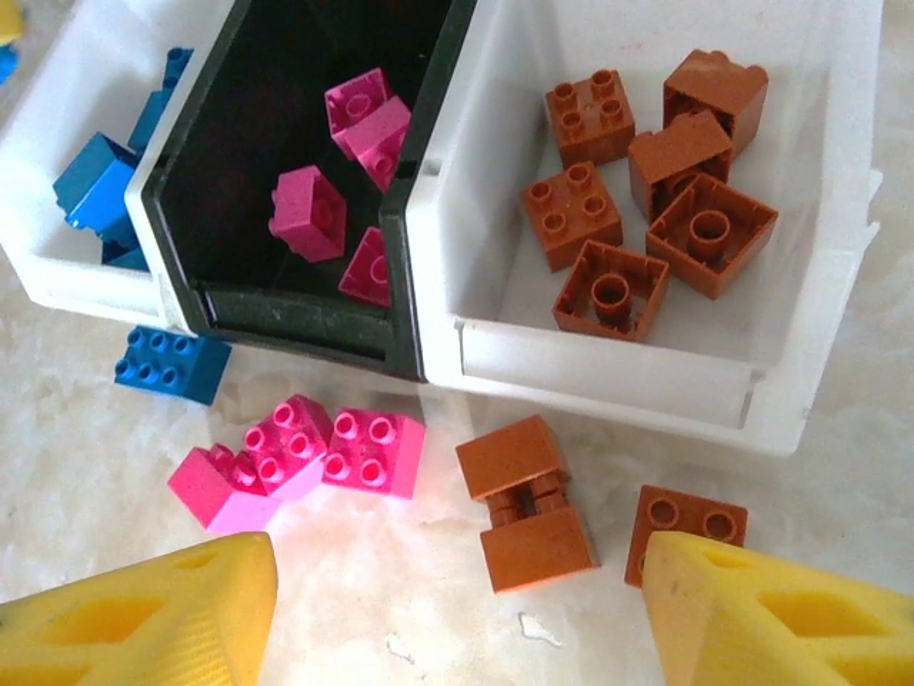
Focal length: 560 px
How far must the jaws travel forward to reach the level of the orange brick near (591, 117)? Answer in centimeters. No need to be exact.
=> 18
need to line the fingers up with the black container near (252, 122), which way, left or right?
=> left
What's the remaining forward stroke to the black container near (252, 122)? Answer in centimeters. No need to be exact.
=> 20
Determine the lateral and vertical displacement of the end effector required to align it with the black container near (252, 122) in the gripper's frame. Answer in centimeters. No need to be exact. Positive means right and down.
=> [-9, -5]
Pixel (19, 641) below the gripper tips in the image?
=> yes
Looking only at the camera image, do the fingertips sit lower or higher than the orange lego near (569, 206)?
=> lower
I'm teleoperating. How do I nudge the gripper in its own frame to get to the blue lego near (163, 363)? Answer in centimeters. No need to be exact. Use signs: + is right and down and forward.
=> [-14, 5, 17]
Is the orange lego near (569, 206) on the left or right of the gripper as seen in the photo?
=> right
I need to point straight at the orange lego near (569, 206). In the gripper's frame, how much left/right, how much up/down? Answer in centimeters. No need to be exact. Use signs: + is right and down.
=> [4, -3]
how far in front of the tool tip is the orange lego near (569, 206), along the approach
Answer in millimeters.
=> 154
